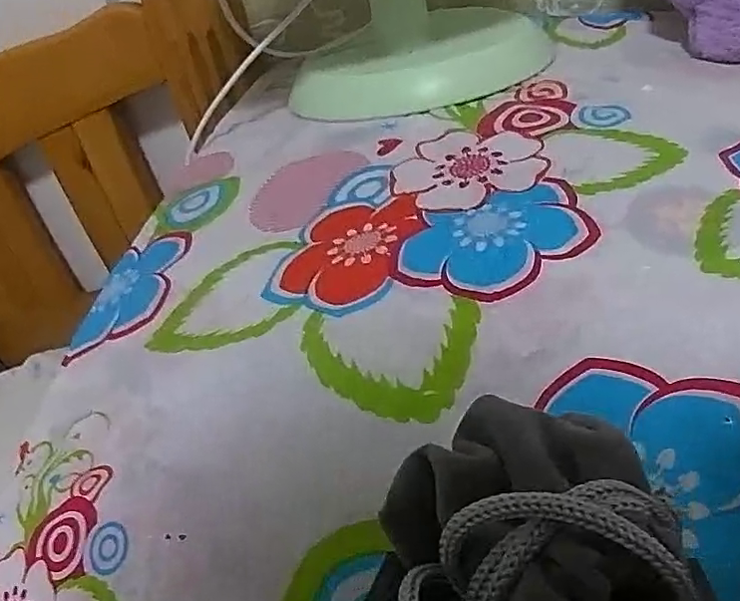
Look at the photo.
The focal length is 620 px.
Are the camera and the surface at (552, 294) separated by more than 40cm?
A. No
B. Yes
A.
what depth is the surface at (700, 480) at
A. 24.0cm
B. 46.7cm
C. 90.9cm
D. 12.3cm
D.
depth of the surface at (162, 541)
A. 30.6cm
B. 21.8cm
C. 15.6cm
C.
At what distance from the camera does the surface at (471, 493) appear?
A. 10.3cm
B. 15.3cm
A.
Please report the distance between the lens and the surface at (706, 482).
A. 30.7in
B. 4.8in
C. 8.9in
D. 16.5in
B.
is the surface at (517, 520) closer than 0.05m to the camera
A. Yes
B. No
B.
